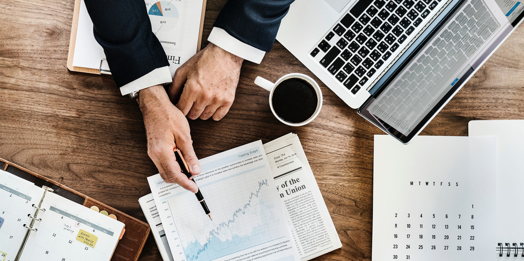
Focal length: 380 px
Q: At what distance from the camera does the black coffee near 294,100 appear? Reply in plain English.
A: The black coffee near 294,100 sits about 58.4 cm away.
Q: The white shirt cuff near 235,46 is how far from the camera? Reply in plain English.
A: Somewhere near 58.2 cm.
Q: From this vantage point, how far off is the white coffee mug near 285,77? Reply in plain English.
A: 57.9 cm.
Q: Based on this photo, what's the distance between the white coffee mug near 285,77 and the fountain pen near 190,176? Reply in plain English.
A: I get 21.0 cm.
Q: Roughly how far is the black coffee near 294,100 from the white shirt cuff near 235,46 in the actual scene? Reply in plain English.
A: Just about 12.3 cm.
Q: What is the depth value of the fountain pen near 190,176? Reply in plain English.
A: Estimated at 58.2 cm.
Q: How far away does the point at 380,101 sit from the point where this was shot? Reply in plain English.
A: 57.2 cm.
